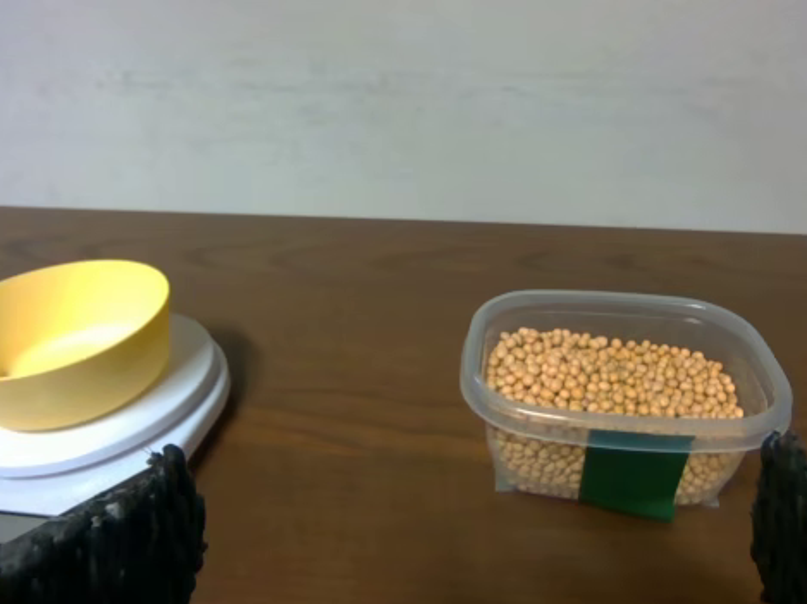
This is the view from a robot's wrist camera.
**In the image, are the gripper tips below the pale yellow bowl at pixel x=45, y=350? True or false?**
True

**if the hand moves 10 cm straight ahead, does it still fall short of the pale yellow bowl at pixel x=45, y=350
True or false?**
True

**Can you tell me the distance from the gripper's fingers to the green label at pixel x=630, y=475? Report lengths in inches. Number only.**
7.8

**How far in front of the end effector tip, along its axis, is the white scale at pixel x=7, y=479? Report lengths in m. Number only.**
0.147

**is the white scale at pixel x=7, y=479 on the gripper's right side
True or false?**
False

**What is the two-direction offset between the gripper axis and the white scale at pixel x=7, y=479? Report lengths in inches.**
9.3 to the left; 5.0 down

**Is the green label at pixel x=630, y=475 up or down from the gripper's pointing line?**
down

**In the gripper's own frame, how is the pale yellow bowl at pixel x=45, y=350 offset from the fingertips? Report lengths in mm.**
257 to the left; 92 down; 220 forward

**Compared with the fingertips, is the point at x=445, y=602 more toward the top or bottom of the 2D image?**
Bottom

